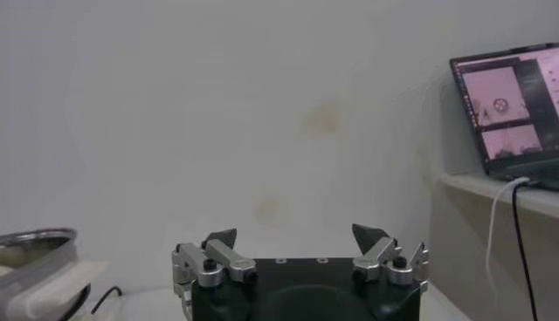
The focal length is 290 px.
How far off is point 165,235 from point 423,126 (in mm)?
623

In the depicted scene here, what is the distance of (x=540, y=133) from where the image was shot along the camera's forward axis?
1.854 ft

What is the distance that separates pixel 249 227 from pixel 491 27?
69.0 centimetres

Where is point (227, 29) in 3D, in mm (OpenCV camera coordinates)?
(-112, -282, 590)

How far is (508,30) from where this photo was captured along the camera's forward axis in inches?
24.65

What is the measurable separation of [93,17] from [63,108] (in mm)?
195

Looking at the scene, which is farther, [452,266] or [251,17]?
[452,266]

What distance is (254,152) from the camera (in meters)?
0.626

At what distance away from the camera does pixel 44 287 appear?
26.9cm

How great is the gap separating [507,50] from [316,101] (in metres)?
0.418

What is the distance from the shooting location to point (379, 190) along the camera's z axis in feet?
2.134

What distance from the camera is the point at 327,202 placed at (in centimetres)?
64.8

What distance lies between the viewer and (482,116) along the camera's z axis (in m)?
0.576

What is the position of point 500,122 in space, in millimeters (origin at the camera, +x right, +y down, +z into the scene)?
(439, -87, 573)

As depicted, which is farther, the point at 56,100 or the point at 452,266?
the point at 452,266

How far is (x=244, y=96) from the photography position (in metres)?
0.610

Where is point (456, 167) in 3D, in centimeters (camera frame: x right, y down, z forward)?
(39.8, 0.5, 65.2)

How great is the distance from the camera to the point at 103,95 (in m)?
0.594

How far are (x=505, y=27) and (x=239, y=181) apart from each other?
0.674 m

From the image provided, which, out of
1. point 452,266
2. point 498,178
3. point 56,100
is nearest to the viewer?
point 498,178

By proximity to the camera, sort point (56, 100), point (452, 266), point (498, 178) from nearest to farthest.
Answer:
point (498, 178) → point (56, 100) → point (452, 266)

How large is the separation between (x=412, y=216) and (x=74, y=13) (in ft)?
2.744

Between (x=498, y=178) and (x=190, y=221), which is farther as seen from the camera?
(x=190, y=221)
